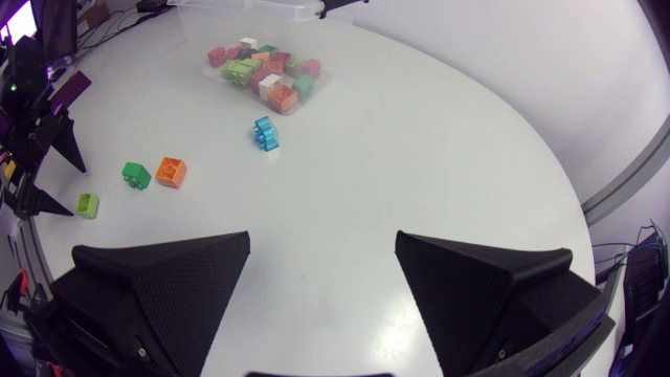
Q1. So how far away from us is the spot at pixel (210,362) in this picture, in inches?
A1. 6.5 in

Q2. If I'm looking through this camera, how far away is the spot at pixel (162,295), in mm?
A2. 43 mm

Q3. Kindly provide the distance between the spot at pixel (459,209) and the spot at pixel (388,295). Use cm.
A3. 15.8 cm

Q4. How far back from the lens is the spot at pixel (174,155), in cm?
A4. 28.8 cm

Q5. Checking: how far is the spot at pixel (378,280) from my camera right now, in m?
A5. 0.236 m

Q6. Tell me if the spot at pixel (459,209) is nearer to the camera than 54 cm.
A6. Yes

